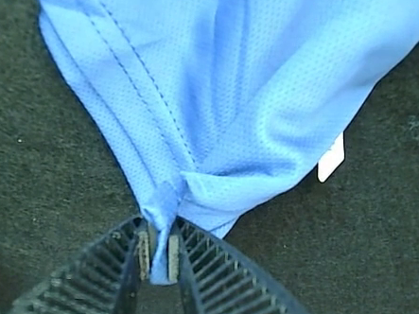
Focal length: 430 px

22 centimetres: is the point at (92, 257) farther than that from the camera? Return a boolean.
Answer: false
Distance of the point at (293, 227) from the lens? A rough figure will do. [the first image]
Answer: 16 centimetres
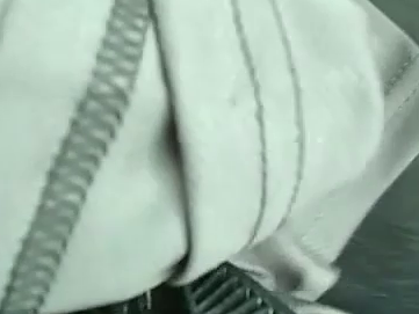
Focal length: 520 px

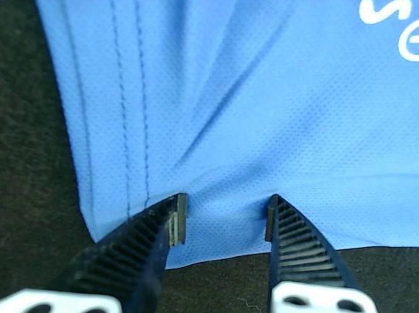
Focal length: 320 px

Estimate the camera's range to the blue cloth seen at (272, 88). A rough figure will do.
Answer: 12 centimetres
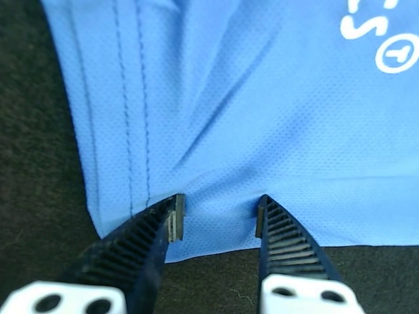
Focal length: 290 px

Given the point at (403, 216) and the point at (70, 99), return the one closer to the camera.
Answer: the point at (70, 99)
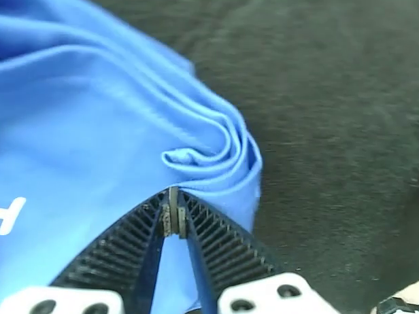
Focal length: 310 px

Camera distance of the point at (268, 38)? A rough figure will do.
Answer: 14 centimetres
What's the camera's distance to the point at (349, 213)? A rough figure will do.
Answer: 16 centimetres
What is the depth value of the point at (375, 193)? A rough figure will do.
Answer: 16 centimetres
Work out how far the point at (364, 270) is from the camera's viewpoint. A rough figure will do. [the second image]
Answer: 16 centimetres
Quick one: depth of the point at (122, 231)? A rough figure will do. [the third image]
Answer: 10 centimetres
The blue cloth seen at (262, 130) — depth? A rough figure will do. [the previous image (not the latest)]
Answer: 13 centimetres
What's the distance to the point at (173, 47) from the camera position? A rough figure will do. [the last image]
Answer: 15 centimetres
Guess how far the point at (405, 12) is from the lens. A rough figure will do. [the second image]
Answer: 15 centimetres
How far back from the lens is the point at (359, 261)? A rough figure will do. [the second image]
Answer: 16 centimetres
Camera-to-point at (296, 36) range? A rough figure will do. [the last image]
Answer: 14 centimetres
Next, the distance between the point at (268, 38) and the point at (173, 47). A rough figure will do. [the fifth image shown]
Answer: 5 centimetres
